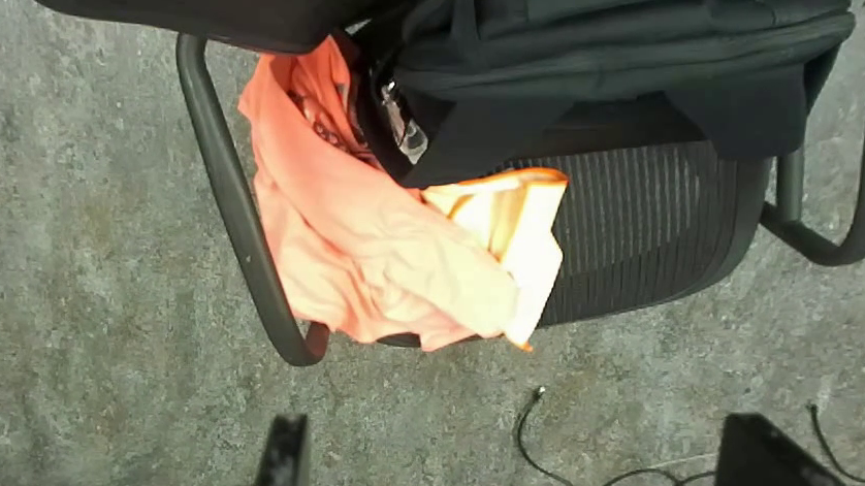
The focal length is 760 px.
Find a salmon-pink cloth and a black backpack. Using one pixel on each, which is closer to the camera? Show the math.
Salmon-pink cloth: pixel (387, 271), depth ≈ 86.7 cm
Black backpack: pixel (539, 65), depth ≈ 43.6 cm
Comparison: 43.6 < 86.7
Closer to the camera: black backpack
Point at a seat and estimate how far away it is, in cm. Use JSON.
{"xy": [663, 209], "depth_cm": 89.2}
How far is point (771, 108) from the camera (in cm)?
49.0
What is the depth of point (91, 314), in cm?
157.8
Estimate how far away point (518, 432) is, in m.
1.669
